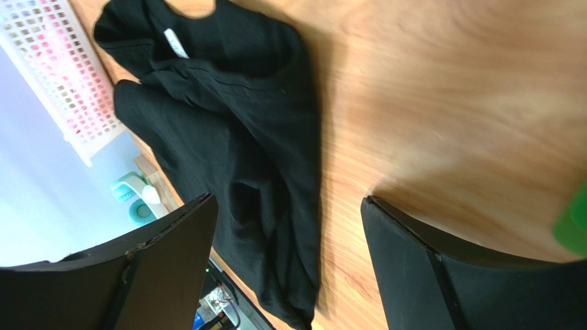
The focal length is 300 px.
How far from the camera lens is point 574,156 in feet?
0.25

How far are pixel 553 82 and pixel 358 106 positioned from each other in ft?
0.21

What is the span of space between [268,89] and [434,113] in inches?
2.73

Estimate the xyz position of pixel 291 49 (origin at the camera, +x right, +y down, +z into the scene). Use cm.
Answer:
(0.1, -5.1, 13.1)

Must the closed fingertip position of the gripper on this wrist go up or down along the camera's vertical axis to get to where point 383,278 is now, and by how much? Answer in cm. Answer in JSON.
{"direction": "down", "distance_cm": 2.8}

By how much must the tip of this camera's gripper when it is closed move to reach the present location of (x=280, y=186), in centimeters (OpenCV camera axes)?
(-0.5, -0.3, 4.0)

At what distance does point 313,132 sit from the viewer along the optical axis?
15.0 cm

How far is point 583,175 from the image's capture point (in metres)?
0.08

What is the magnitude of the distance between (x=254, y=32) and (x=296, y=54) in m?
0.03

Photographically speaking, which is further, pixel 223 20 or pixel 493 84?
pixel 223 20

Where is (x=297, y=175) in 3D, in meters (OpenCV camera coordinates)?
(0.004, 0.007, 0.171)

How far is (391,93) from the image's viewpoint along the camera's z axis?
10.9 centimetres

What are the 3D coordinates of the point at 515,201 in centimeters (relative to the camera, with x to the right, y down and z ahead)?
(7.3, 1.2, 9.5)

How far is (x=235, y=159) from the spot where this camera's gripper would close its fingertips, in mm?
45

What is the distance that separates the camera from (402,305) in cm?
9.5

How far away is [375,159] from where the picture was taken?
0.13 metres

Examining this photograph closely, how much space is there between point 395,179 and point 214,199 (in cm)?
8.4

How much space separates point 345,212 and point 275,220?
0.05m

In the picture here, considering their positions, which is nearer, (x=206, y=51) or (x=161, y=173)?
(x=206, y=51)

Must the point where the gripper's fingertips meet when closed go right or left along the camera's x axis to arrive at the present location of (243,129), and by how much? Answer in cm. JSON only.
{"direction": "left", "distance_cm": 2.7}

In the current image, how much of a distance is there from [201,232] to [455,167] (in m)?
0.10

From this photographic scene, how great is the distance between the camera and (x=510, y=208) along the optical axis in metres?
0.10

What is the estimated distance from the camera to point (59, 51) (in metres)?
0.45

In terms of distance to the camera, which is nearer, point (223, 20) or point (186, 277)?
point (186, 277)

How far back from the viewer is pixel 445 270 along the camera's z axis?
0.223 feet

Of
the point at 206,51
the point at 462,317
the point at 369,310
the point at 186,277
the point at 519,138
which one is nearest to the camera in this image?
the point at 462,317

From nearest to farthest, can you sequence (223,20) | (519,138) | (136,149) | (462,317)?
(462,317), (519,138), (223,20), (136,149)
